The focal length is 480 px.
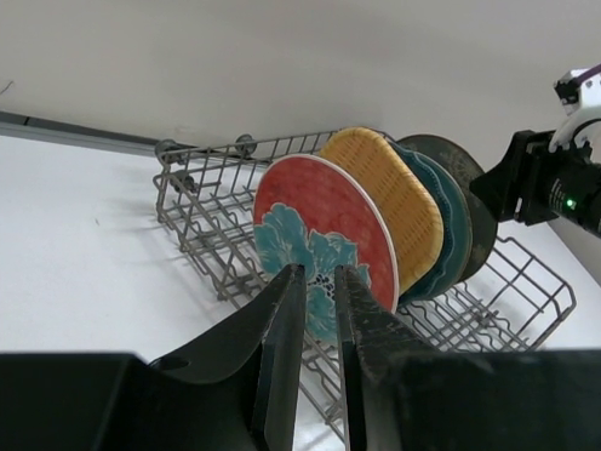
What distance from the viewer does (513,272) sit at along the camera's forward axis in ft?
2.608

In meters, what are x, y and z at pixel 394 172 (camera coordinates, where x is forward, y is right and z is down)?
(0.514, 0.103, -0.058)

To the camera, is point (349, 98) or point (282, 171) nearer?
point (282, 171)

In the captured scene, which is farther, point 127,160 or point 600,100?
point 127,160

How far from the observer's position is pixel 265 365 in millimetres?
77

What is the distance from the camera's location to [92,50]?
64.5 centimetres

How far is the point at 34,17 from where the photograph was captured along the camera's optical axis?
60.5cm

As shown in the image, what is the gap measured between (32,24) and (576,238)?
102.0cm

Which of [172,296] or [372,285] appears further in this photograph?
[172,296]

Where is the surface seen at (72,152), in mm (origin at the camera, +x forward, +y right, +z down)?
(665, -310, -100)

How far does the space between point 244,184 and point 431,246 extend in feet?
1.108

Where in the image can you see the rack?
(200,207)

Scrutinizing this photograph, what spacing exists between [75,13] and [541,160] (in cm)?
57.9

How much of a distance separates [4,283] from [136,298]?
0.397 ft

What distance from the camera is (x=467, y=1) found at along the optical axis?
70.6 cm

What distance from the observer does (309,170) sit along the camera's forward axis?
1.551ft

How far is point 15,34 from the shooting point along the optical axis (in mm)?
614

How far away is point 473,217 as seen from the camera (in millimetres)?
543
